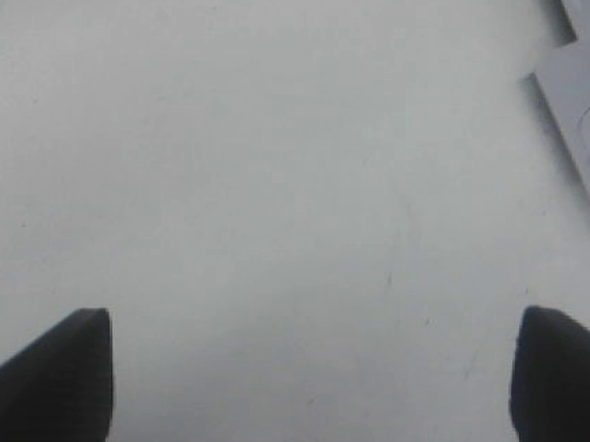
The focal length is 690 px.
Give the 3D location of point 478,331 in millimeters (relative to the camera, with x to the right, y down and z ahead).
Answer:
(90, 54, 342)

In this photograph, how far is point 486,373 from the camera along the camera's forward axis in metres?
0.342

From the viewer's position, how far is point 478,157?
35.1 cm

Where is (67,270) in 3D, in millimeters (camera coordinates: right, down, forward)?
(-89, 19, 277)

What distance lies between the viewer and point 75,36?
28.4 centimetres

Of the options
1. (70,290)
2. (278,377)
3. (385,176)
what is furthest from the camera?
(385,176)

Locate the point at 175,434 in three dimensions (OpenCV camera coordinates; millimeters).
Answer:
(-48, 85, 288)

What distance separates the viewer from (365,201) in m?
0.326

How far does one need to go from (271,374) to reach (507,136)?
0.567 ft

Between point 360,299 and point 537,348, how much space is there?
8.30 inches

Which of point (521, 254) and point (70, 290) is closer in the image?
point (70, 290)

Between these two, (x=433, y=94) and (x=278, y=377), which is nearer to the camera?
(x=278, y=377)

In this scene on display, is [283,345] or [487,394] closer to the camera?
[283,345]

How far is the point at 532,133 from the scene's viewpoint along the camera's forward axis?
36.5 cm

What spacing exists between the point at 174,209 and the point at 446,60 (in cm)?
16.0

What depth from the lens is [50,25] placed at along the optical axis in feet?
0.921

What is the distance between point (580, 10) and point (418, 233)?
0.124 m

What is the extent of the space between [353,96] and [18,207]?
0.155 metres

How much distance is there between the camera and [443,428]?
0.330 metres

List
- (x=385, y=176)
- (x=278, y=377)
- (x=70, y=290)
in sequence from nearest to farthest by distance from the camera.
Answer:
(x=70, y=290)
(x=278, y=377)
(x=385, y=176)

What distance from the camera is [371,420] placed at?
31.8cm

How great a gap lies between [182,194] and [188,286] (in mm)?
38

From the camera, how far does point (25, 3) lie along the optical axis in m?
0.278
